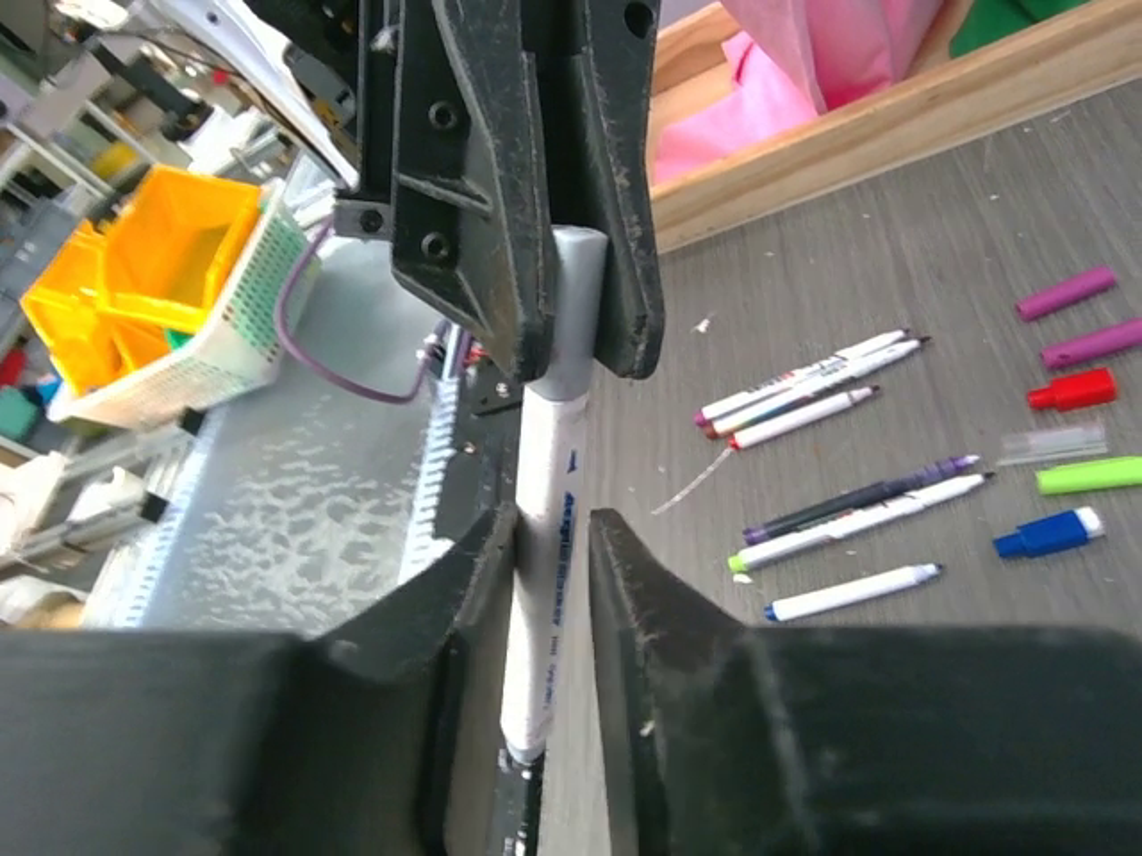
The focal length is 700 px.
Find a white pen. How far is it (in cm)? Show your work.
Pixel: (905, 578)
Edge pixels: (766, 614), (940, 569)
Size in the image = √((940 − 766)² + (614 − 569)²) = 180 px
Actual size ≈ 8.3 cm
Distance from the camera = focal length × actual size ÷ size in the image = 700 × 8.3 ÷ 180 = 32.3 cm
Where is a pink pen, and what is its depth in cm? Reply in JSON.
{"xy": [1119, 337], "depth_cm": 32.6}
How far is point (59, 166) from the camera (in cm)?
390.3
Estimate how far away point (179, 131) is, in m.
1.313
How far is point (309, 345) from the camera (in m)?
0.782
